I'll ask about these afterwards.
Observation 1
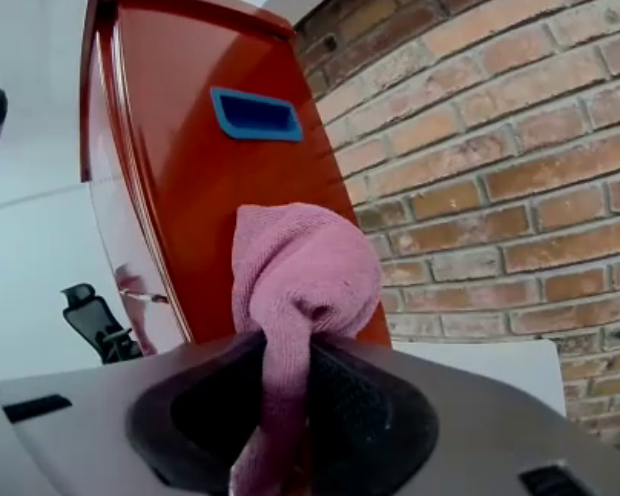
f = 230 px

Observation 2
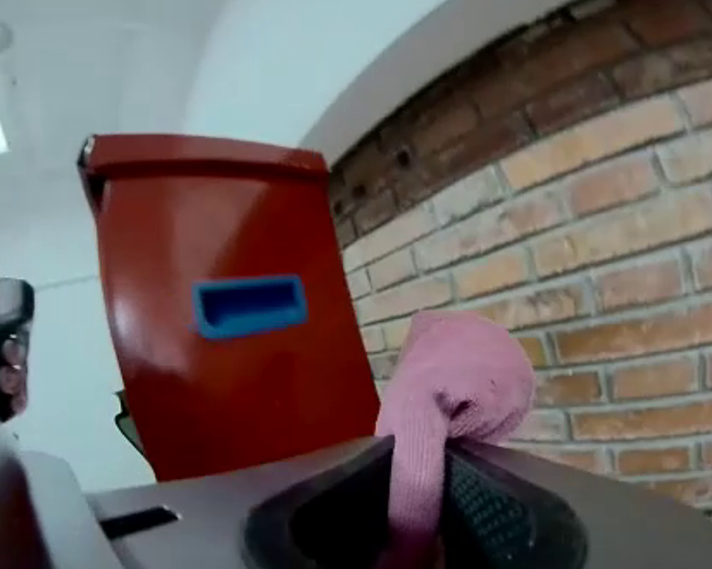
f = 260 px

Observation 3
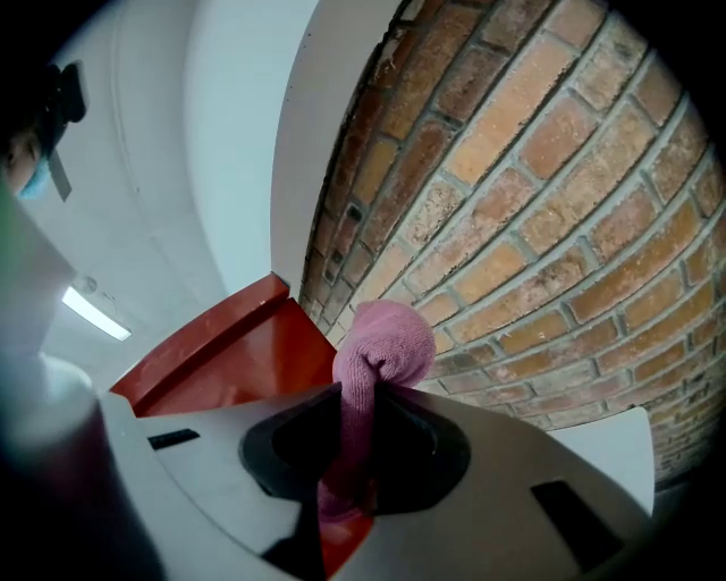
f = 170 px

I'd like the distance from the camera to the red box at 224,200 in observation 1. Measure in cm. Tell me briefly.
12 centimetres.
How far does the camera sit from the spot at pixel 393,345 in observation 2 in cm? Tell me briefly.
Approximately 49 centimetres.
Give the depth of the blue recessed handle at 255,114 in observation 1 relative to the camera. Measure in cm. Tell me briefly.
Depth: 14 centimetres.
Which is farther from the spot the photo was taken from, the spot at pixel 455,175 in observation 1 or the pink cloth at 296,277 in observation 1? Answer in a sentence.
The spot at pixel 455,175 in observation 1 is the more distant one.
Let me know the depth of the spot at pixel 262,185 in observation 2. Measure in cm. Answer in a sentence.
Its depth is about 21 centimetres.
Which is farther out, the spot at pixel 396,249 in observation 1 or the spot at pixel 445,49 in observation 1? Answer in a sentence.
The spot at pixel 396,249 in observation 1, it's more distant.
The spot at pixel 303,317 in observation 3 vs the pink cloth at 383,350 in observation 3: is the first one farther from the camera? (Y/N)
Y
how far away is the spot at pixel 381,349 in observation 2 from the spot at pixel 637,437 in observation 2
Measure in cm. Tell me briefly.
Best guess: 45 centimetres.
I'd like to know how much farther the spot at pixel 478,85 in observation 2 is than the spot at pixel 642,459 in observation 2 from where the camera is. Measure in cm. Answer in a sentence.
Depth difference is 14 centimetres.
